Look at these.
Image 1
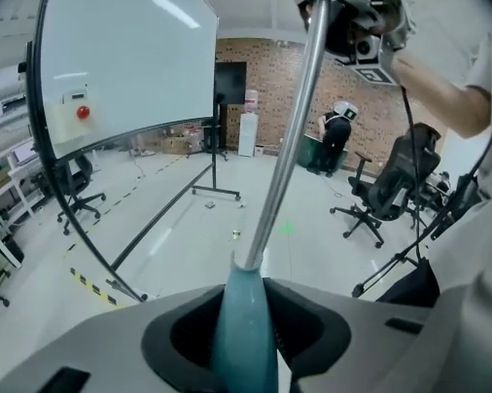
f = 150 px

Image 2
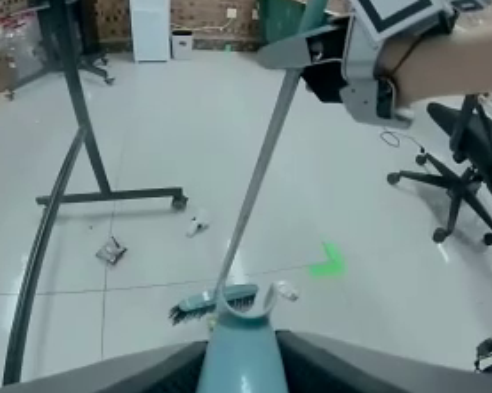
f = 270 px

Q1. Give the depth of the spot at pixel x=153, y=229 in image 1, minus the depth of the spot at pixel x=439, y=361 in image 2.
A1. 0.39 m

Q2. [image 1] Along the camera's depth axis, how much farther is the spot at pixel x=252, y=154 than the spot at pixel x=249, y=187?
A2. 1.14 m

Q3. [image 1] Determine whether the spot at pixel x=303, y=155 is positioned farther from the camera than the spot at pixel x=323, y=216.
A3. yes

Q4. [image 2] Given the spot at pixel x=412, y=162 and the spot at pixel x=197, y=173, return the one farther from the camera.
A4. the spot at pixel x=412, y=162

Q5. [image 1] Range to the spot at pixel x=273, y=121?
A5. 2.93 m

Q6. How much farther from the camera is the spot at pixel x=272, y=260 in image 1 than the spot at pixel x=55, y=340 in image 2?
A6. 0.36 m

